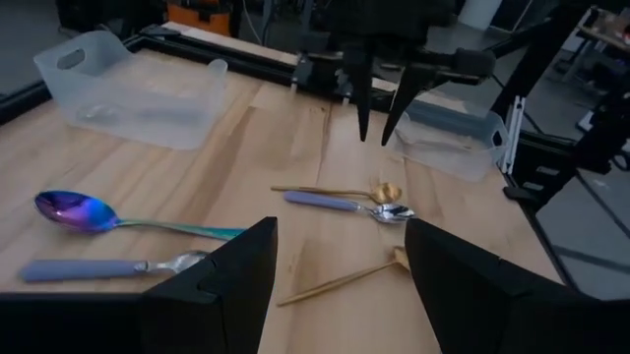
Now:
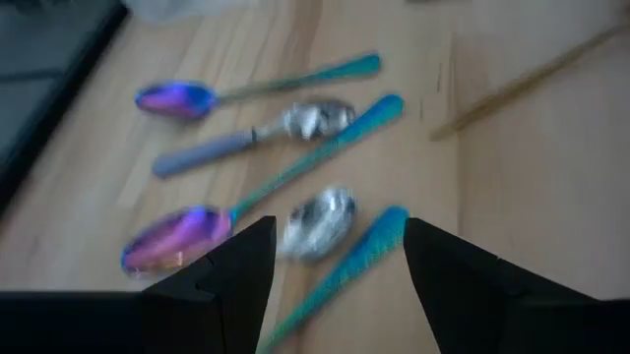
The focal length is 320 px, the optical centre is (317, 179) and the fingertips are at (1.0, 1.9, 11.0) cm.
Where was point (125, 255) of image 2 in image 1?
out of view
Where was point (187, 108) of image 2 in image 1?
[88, 225]
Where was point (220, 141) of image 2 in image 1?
[107, 263]
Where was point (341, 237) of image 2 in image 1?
out of view
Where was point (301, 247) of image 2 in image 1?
out of view
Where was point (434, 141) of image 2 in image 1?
[280, 306]
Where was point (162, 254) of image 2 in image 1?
out of view
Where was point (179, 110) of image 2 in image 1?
[79, 225]
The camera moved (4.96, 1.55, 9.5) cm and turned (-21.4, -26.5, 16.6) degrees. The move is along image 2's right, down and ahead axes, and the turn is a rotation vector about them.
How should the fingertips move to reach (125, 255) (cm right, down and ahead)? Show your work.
In image 1: out of view, so can't triangulate
Estimated depth: about 18.9 cm
Right of the camera = (x - centre x) * depth / focal length = (125 - 317) * 18.9 / 320 = -11.3 cm
Down from the camera = (y - centre y) * depth / focal length = (255 - 179) * 18.9 / 320 = 4.5 cm
Offset = (right, down, depth) - fingertips = (-11.3, 4.5, 18.9) - (1.0, 1.9, 11.0) = (-12.3, 2.6, 7.9) cm
Between the fingers? no
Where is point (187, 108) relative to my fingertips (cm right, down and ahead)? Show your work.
In image 1: (88, 225)
Lens distortion: small
Without the rotation = (88, 225) rotated by (21.4, 26.5, -16.6) degrees = (268, 139)
Shift in x = 268 - 187 = 81 px
Pixels from centre = 268 - 317 = -49 px
Depth = (focal length * move right - pixels from centre * move ahead) / shift = (320 * 4.96 - (-49) * 9.5) / 81 = (1587.2 - (-465.5)) / 81 = 2052.7 / 81 = 25.3 cm
Right of the camera = (x - centre x) * depth / focal length = (187 - 317) * 25.3 / 320 = -10.3 cm
Down from the camera = (y - centre y) * depth / focal length = (108 - 179) * 25.3 / 320 = -5.6 cm
Offset = (right, down, depth) - fingertips = (-10.3, -5.6, 25.3) - (1.0, 1.9, 11.0) = (-11.3, -7.5, 14.3) cm
Between the fingers? no
